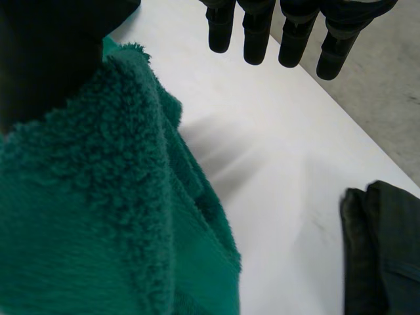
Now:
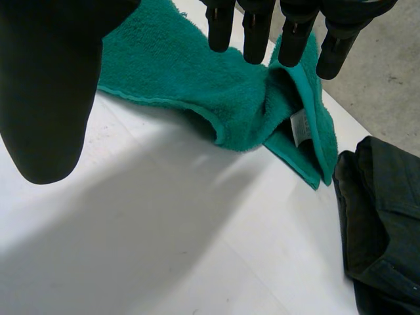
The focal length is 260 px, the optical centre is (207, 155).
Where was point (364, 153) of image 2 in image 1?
[373, 194]
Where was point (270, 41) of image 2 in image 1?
hidden
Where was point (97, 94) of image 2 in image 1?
hidden
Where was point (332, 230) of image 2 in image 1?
[334, 276]
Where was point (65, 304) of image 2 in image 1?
out of view
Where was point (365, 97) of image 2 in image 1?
[381, 115]
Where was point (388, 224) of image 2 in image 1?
[389, 288]
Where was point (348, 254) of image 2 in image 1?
[348, 305]
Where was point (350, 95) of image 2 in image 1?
[366, 112]
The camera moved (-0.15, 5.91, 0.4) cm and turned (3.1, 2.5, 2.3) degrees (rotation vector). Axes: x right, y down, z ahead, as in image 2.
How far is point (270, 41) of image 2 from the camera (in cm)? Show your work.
In image 1: hidden, so can't triangulate
Estimated depth ≈ 63.2 cm
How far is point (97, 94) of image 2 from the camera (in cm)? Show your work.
In image 1: hidden, so can't triangulate
Estimated depth ≈ 21.1 cm
